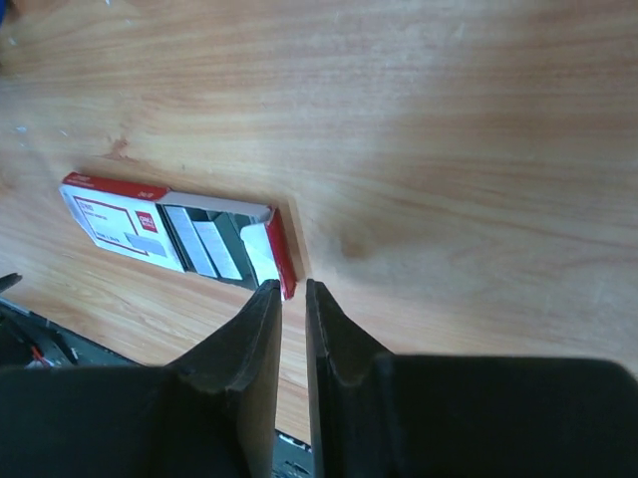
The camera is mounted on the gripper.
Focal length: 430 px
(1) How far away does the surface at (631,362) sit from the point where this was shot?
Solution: Around 121 mm
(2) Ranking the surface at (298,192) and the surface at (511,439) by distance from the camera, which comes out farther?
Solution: The surface at (298,192)
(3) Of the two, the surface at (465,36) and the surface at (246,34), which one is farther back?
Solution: The surface at (246,34)
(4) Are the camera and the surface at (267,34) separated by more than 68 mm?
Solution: Yep
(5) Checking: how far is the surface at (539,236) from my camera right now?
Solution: Around 110 mm
